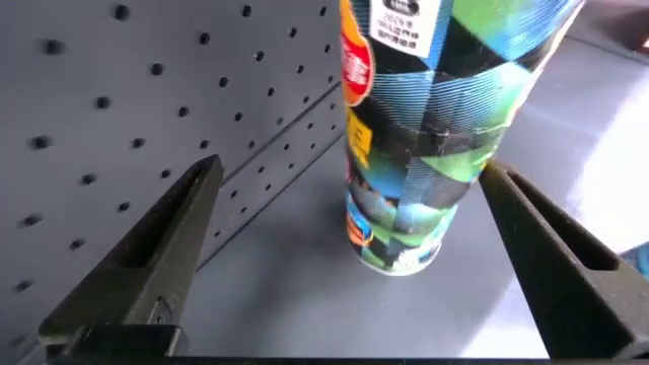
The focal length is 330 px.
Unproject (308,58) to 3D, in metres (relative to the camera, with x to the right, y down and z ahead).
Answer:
(-0.008, -0.076, 0.195)

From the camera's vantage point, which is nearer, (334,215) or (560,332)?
(560,332)

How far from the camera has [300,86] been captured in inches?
8.01

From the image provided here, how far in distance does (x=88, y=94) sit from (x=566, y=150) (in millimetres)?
301

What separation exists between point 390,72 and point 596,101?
28.7 centimetres

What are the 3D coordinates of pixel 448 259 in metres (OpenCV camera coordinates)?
(0.083, 0.047, 0.214)

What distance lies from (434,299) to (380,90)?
153 mm

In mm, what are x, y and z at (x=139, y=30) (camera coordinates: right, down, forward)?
(-65, -56, 117)

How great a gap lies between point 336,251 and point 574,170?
18.6 cm

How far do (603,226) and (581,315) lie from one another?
19.0cm

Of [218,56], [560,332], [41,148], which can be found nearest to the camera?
[560,332]

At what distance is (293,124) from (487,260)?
0.506 feet

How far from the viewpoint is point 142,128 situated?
0.457 feet

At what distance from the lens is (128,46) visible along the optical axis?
11.6 cm

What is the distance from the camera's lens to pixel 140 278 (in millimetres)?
76

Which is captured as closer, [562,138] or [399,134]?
[399,134]

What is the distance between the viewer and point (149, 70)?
0.419ft

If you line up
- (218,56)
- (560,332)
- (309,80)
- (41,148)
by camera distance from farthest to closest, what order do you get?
(309,80) → (218,56) → (41,148) → (560,332)

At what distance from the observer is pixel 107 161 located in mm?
135

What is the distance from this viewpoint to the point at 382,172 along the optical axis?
0.121 m

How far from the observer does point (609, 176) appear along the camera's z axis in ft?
0.776

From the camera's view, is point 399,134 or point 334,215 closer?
point 399,134

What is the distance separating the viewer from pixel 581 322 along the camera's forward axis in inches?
3.03
